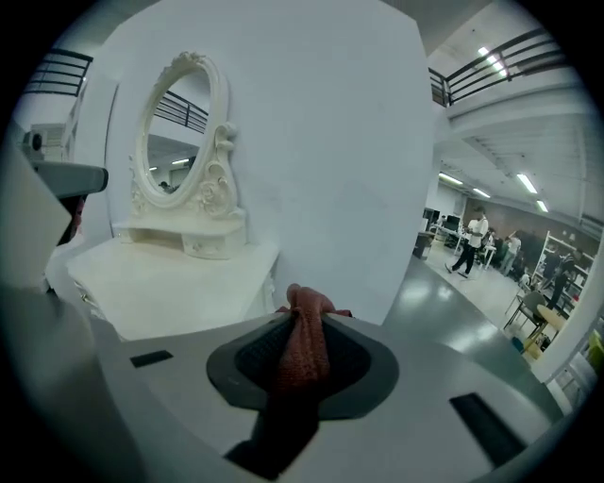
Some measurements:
> Depth of pixel (310,206) from the viewer?
a. 47.6 centimeters b. 27.9 centimeters
a
> Which object, pixel (318,240) or pixel (318,337), has more distance to the camera?
a. pixel (318,240) b. pixel (318,337)
a
> Pixel (318,240) is how far from pixel (318,337)?
a. 15.7 centimeters b. 72.5 centimeters c. 26.2 centimeters d. 43.6 centimeters
d
